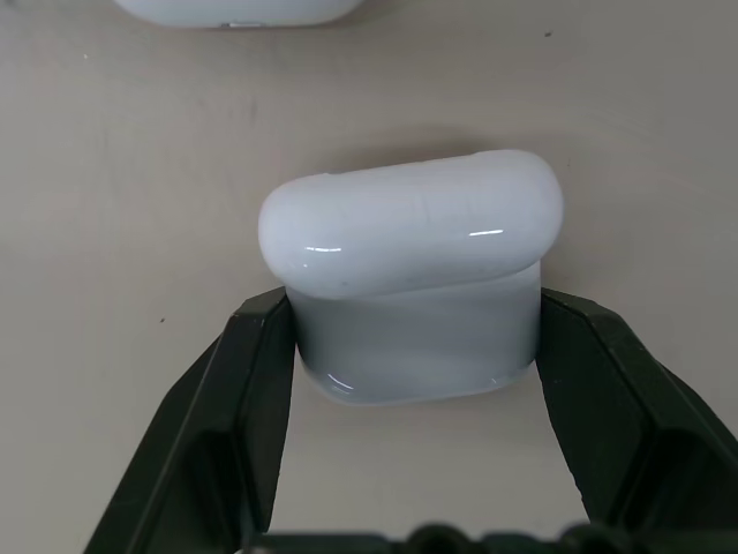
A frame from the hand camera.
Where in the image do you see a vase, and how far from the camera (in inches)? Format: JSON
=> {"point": null, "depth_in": null}
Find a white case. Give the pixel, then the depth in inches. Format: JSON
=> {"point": [413, 287], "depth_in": 3.1}
